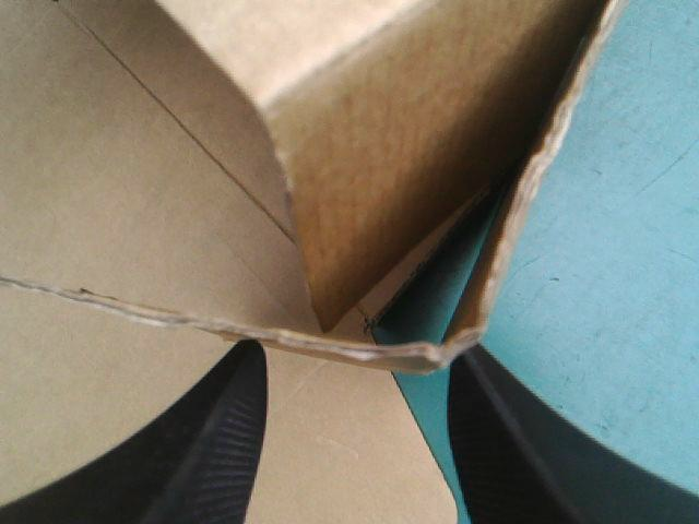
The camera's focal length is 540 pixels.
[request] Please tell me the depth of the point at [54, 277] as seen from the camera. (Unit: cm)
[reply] 30.9
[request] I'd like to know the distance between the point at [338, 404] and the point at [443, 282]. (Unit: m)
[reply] 0.081
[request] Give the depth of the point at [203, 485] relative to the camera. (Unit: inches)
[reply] 3.0
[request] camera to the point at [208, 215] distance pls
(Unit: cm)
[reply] 29.8
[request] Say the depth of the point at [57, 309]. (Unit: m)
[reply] 0.306
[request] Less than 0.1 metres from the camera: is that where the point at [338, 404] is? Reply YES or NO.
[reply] NO
